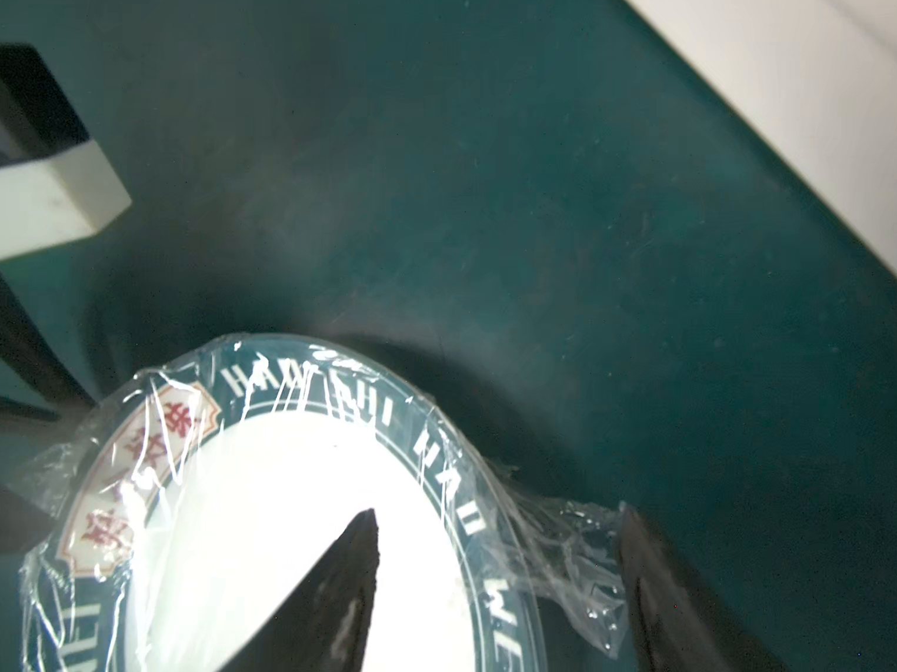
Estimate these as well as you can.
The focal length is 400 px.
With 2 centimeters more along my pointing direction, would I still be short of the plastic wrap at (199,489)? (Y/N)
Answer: Y
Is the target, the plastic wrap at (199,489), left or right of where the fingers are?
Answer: The answer is left.
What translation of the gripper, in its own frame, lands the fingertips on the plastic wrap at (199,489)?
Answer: It's 12.2 centimeters to the left, 4.5 centimeters down and 5.4 centimeters forward.
